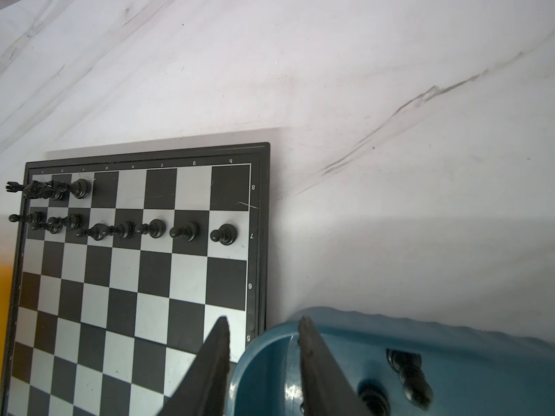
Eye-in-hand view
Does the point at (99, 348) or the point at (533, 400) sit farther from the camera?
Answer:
point at (99, 348)
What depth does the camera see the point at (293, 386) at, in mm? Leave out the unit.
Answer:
182
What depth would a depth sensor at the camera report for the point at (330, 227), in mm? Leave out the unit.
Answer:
185
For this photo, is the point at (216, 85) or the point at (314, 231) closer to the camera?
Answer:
point at (314, 231)
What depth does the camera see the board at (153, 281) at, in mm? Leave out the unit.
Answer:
203
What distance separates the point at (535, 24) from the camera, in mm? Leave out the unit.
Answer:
157
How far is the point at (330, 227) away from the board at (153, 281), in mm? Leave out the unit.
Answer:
159
